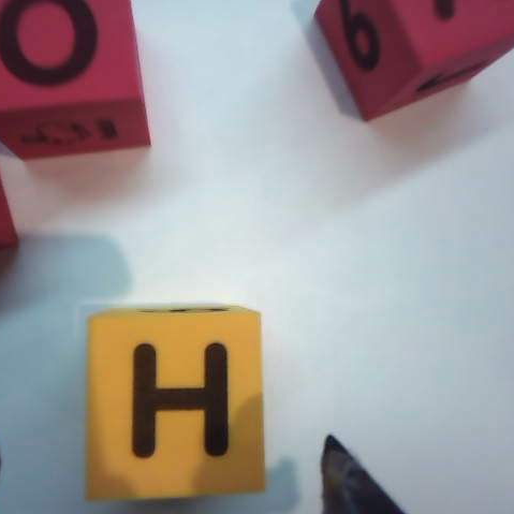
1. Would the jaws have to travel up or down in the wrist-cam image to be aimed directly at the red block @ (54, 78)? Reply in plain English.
Needs to go up.
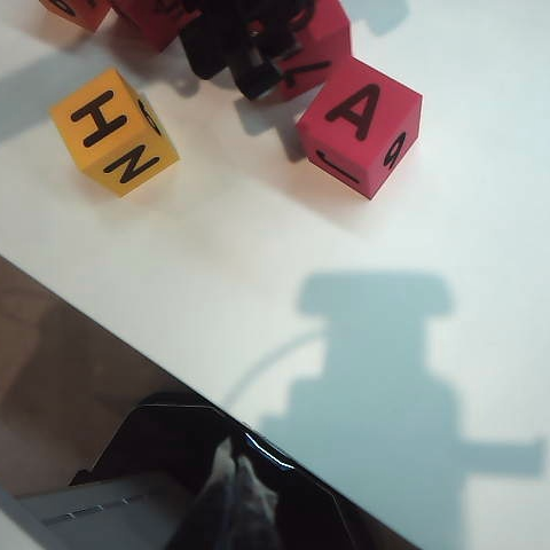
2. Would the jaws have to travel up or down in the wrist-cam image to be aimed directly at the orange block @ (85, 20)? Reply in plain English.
Needs to go up.
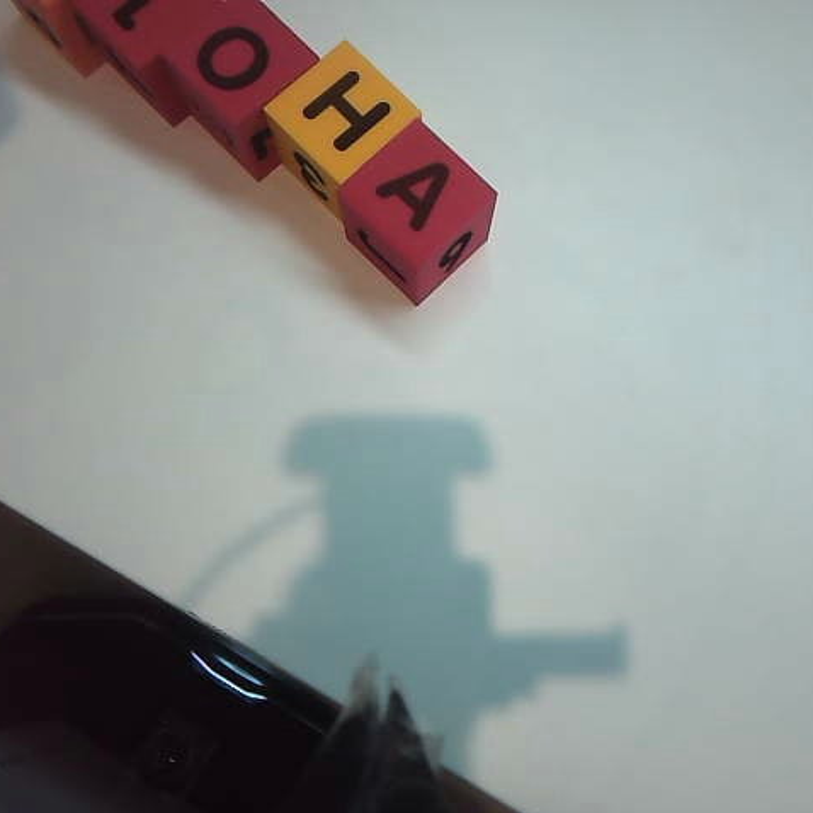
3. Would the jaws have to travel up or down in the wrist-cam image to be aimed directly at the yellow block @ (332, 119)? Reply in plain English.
Needs to go up.
